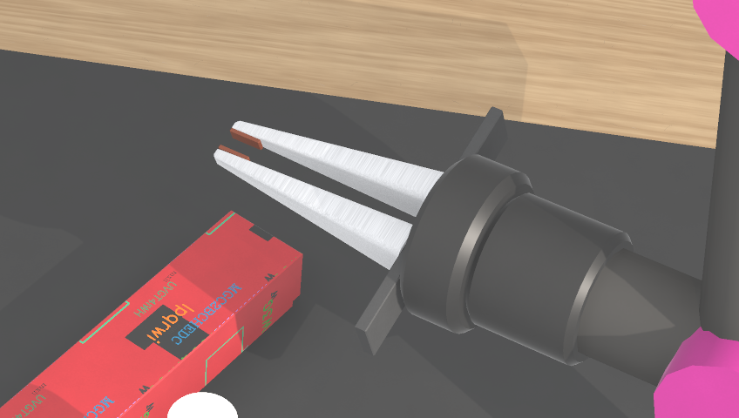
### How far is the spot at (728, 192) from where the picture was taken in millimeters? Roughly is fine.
895 millimeters.

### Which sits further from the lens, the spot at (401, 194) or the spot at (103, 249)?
The spot at (103, 249).

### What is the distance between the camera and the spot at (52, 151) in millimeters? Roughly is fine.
1288 millimeters.

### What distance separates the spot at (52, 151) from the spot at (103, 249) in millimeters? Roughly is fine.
80 millimeters.

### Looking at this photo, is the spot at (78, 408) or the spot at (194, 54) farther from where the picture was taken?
The spot at (194, 54).

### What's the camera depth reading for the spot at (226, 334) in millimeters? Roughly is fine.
1168 millimeters.

